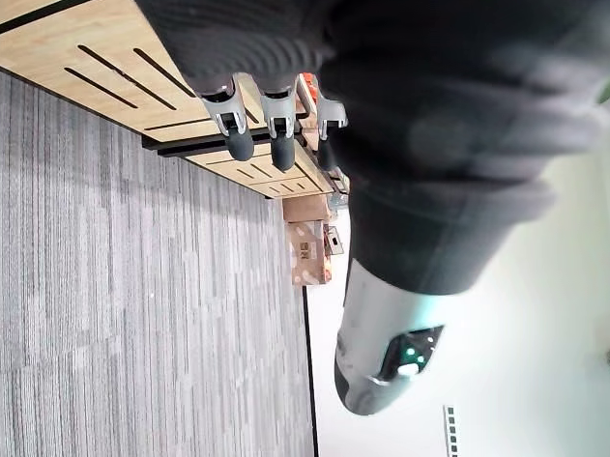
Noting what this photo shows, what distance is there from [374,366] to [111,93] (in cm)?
84.8

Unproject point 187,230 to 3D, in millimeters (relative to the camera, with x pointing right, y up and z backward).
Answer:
(-480, -8, -1213)

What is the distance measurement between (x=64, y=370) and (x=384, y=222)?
95.1cm

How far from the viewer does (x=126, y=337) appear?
2.940ft

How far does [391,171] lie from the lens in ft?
0.200

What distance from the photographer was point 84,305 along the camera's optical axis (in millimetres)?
785

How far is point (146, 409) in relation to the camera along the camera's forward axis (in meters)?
0.945

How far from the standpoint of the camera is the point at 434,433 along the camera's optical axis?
97.79 inches

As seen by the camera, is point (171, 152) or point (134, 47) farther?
point (171, 152)

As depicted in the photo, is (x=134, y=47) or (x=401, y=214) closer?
(x=401, y=214)

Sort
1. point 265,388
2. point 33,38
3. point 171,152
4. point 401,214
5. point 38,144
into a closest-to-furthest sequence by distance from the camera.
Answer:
point 401,214
point 33,38
point 38,144
point 171,152
point 265,388

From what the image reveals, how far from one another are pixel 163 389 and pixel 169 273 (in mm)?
400

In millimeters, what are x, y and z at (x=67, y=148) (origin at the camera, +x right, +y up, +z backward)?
(-612, 206, -780)

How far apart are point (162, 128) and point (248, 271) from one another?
39.27 inches

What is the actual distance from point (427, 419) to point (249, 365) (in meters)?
1.862

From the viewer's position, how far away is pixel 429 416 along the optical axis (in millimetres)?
2497

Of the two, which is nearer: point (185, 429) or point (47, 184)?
point (47, 184)

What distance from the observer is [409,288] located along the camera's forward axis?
0.239 ft

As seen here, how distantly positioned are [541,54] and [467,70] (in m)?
0.010

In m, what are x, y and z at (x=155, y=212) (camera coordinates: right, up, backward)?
(-0.525, 0.057, -1.050)

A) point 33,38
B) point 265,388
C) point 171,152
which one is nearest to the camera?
point 33,38

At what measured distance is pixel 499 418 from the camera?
2425 mm

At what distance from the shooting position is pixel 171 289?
1102mm
